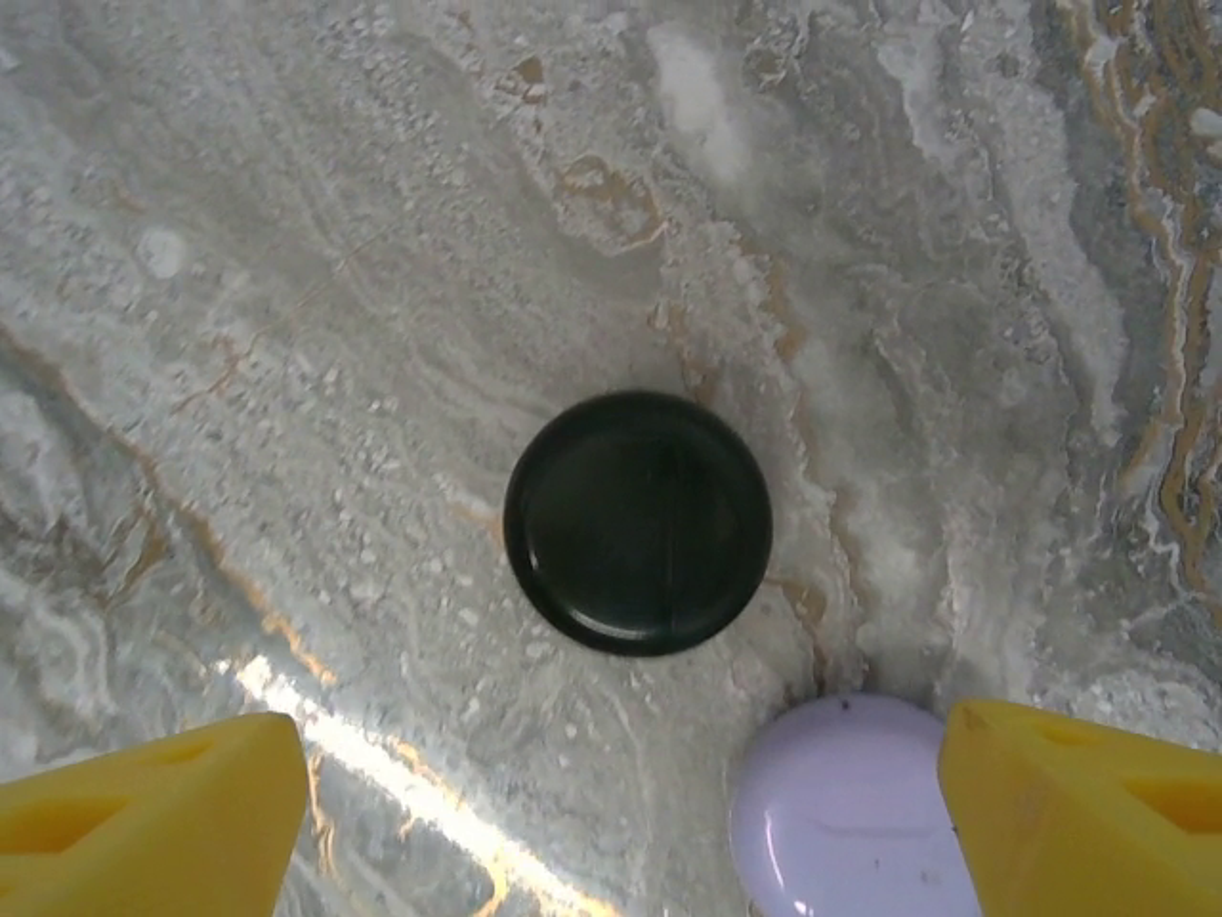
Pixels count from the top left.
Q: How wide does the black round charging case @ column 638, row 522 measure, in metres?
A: Close to 0.048 metres.
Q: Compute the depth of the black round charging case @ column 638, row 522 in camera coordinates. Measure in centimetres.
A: Estimated at 13.0 centimetres.
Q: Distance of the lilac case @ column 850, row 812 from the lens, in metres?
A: Roughly 0.131 metres from the viewpoint.
